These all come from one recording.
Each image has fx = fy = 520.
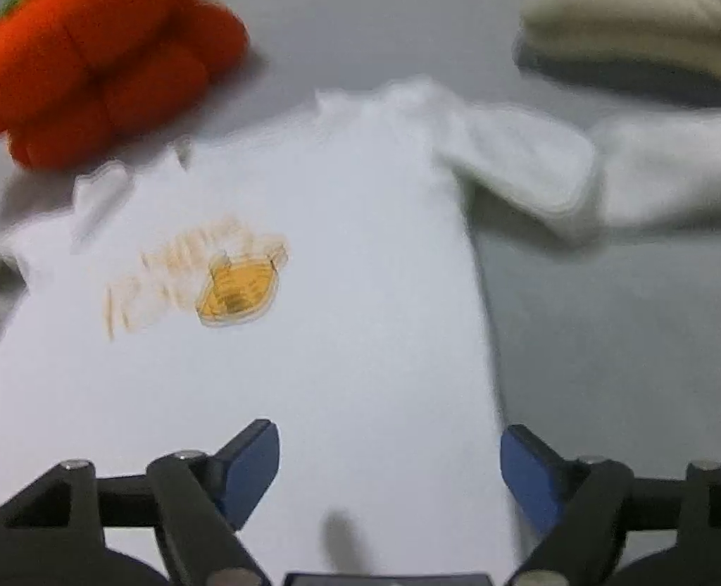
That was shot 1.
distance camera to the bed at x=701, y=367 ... 173 millimeters
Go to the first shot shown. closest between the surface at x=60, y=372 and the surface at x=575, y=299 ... the surface at x=575, y=299
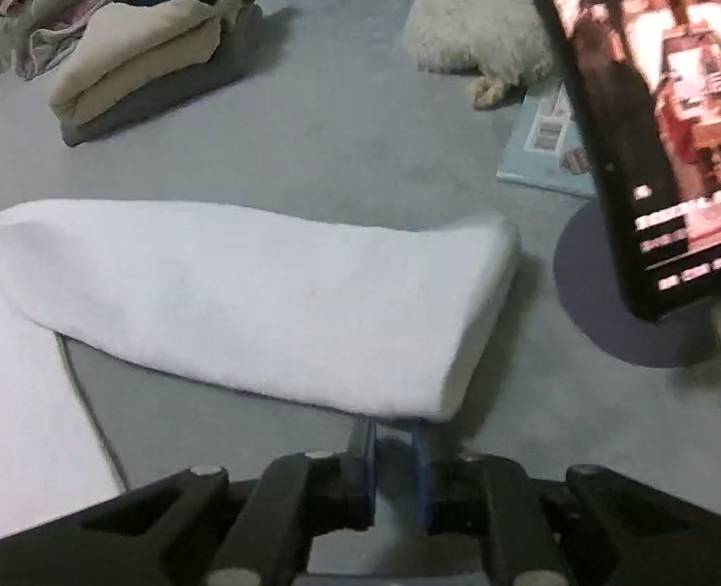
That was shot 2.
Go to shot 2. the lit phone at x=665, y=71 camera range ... 104 millimeters
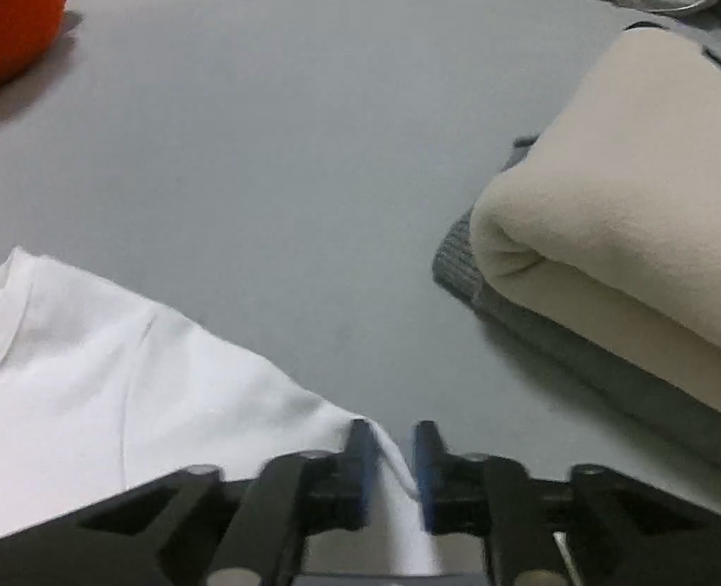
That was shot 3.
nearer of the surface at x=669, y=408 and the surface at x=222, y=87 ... the surface at x=669, y=408
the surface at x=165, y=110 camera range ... 306 millimeters
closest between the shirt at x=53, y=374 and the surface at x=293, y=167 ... the shirt at x=53, y=374
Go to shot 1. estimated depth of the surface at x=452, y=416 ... 192 millimeters
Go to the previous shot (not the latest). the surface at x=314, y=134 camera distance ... 306 millimeters
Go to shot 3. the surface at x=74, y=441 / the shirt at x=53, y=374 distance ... 30 millimeters
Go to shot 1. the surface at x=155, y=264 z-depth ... 332 millimeters
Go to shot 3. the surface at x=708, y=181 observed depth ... 141 millimeters
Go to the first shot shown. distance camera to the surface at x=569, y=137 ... 278 millimeters
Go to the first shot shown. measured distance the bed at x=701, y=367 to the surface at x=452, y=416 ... 102 millimeters
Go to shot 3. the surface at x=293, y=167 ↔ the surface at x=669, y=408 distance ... 208 millimeters
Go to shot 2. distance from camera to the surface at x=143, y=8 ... 386 millimeters
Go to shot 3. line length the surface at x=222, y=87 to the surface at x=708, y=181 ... 294 millimeters
